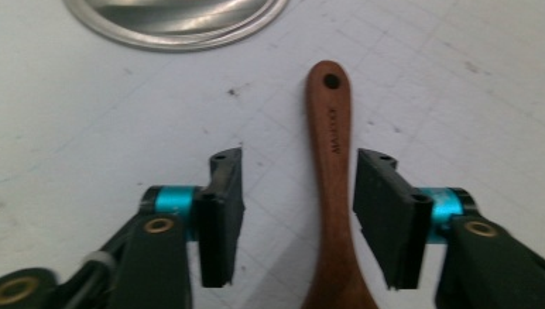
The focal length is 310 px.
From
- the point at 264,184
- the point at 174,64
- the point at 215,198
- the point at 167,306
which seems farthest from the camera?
the point at 174,64

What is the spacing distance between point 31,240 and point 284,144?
0.115 m

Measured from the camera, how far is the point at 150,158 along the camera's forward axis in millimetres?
143

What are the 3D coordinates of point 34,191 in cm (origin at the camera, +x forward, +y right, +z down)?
(13.1, -10.3, 1.6)

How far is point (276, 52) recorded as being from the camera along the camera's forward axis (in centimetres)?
18.0

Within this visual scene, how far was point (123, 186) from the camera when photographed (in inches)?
5.33

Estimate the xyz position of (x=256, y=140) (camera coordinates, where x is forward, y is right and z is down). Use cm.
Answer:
(15.2, -0.8, -0.7)

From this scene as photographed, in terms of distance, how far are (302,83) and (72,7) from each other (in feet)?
0.464

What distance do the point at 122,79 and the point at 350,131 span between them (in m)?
0.122

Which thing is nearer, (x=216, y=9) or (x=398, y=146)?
(x=398, y=146)

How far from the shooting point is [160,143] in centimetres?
14.7

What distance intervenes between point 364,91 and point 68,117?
0.155 m

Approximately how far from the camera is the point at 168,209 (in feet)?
0.236

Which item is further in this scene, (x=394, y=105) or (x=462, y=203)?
(x=394, y=105)

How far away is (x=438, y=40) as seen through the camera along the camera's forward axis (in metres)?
0.198

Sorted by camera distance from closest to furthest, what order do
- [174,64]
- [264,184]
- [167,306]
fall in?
[167,306] < [264,184] < [174,64]

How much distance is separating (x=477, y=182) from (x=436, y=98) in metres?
0.052

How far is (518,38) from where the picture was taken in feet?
0.677

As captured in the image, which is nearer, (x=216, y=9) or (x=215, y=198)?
(x=215, y=198)

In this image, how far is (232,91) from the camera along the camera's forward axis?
0.165 metres

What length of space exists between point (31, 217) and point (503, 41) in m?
0.283

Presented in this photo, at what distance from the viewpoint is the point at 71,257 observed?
0.395 ft

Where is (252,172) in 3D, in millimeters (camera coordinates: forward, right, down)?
(144, -10, 9)
